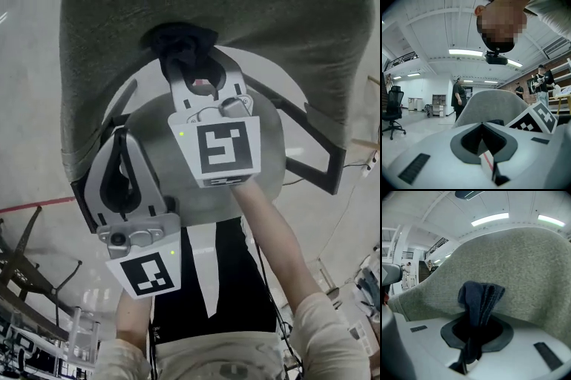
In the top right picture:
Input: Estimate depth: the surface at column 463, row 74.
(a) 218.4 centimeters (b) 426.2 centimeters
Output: (b)
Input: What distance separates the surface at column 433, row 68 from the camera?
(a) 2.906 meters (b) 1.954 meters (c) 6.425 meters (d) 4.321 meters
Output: (a)
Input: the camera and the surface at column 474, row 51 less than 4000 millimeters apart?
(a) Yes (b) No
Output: (a)
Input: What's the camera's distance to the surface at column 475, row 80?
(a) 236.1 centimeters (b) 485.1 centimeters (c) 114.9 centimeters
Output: (b)
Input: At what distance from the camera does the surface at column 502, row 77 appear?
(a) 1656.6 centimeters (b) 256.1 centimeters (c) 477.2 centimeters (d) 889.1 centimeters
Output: (c)
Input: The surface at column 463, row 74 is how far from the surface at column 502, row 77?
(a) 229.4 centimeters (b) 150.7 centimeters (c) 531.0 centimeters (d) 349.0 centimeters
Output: (d)
